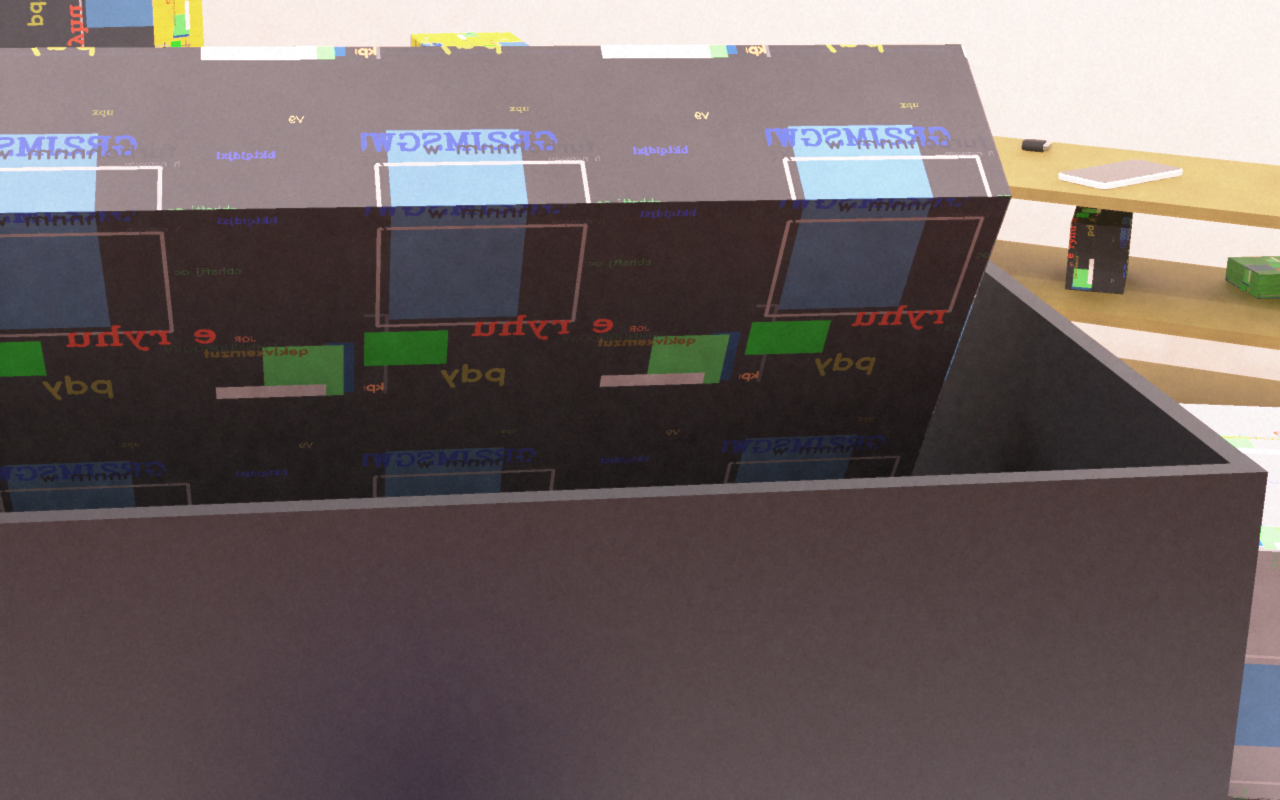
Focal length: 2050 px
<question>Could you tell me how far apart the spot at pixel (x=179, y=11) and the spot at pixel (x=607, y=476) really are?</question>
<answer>74.9 cm</answer>
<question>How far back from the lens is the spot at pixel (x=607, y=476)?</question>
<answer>60.4 cm</answer>
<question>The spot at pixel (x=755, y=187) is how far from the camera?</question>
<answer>52.0 cm</answer>
